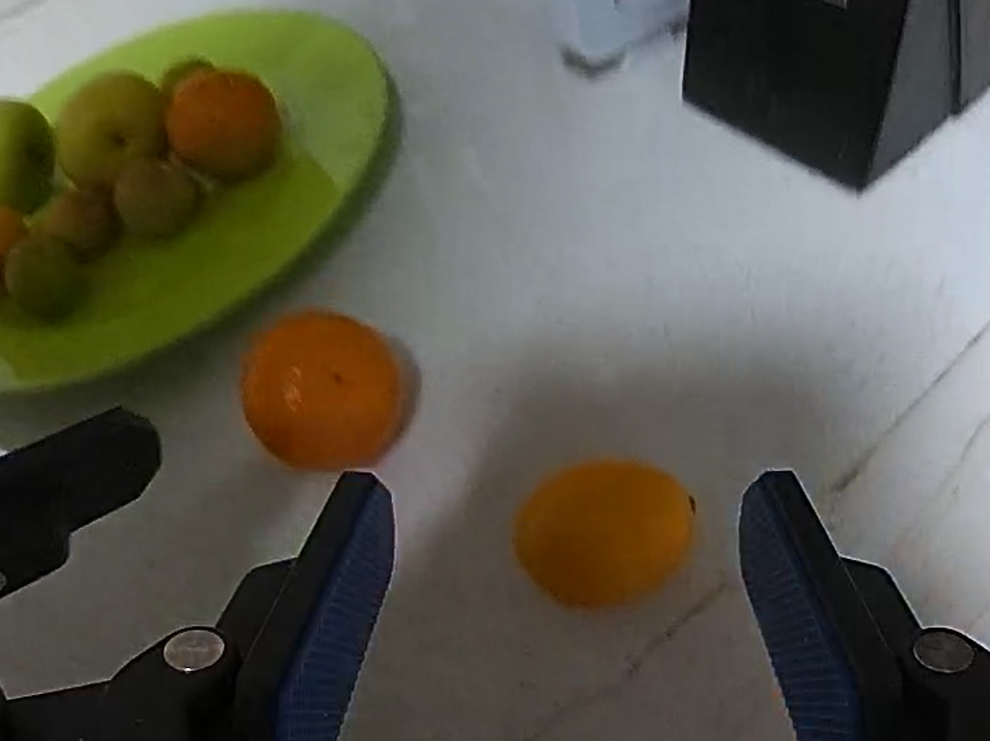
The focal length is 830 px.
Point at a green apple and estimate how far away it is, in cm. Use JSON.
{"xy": [115, 120], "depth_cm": 26.8}
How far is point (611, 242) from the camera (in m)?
0.258
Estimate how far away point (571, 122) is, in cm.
30.4
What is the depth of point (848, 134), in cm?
24.9
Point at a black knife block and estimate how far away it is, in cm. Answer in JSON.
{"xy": [850, 16], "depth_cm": 22.7}
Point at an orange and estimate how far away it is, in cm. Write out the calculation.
Pixel: (318, 382)
Edges: (322, 311), (322, 469)
Size in pixels = 469 - 311 = 158 px
Actual size ≈ 3.9 cm
Depth = focal length · actual size / size in pixels = 830 · 3.9 / 158 = 20.5 cm
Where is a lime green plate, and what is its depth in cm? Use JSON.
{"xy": [151, 296], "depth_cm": 25.1}
